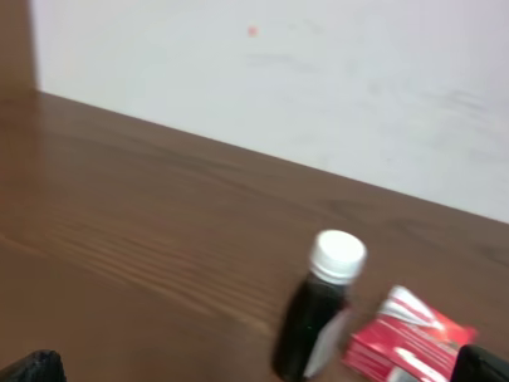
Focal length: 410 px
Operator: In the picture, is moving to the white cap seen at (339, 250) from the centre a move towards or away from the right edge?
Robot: towards
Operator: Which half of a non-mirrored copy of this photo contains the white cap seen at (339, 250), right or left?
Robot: right
